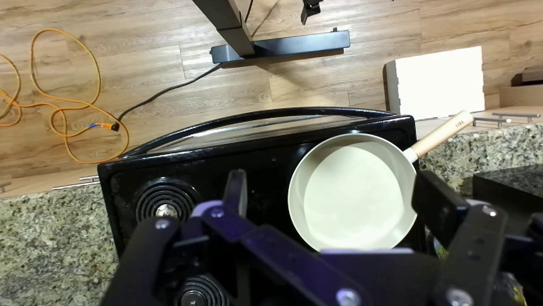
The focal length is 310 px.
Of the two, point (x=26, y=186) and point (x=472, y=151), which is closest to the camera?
point (x=472, y=151)
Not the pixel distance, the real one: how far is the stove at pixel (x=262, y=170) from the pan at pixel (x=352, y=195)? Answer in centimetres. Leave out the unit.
21.7
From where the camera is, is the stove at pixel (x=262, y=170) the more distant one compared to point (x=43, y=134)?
no
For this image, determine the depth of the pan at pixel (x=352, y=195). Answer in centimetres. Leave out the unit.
72.4
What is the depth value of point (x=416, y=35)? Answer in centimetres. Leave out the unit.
153.0
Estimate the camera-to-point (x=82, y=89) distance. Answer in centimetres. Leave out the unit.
159.2
